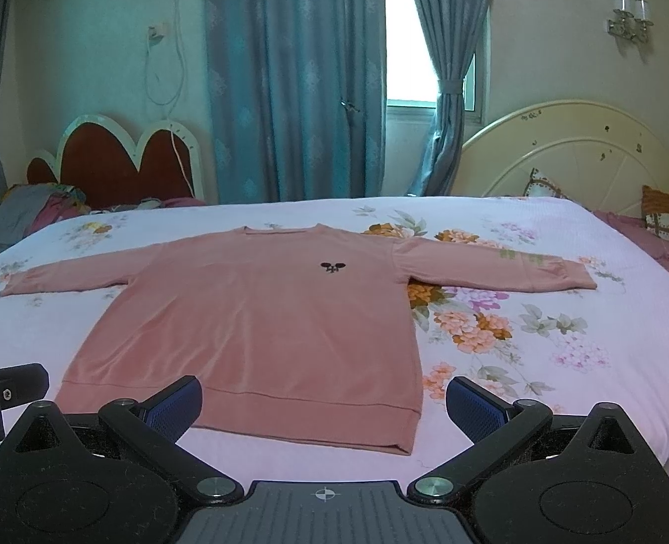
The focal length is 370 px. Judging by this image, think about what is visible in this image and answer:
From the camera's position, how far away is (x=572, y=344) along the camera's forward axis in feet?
1.461

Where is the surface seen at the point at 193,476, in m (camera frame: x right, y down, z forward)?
(-0.026, 0.037, 0.057)

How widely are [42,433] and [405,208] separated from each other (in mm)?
904

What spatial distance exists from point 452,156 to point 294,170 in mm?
752

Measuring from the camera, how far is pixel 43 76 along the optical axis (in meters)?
1.568

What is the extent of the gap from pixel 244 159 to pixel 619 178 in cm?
198.8

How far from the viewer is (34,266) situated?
69.7 cm

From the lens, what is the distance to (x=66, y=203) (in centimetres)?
158.8

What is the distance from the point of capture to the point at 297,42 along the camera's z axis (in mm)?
1449

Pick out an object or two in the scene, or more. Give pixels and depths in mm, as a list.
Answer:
- pale lilac floral sheet (574, 344): 445 mm
- cream round headboard (574, 144): 1525 mm

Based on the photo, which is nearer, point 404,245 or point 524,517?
point 524,517

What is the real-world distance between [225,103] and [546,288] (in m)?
1.576

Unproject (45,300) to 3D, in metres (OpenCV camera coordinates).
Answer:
(-0.567, 0.047, 0.564)

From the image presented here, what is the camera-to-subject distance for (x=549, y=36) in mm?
1333

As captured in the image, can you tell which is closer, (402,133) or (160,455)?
(160,455)

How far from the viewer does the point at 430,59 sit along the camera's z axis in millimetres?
1431

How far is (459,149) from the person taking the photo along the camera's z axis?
1.596 metres

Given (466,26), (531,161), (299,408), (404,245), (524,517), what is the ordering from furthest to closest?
(531,161)
(466,26)
(404,245)
(299,408)
(524,517)
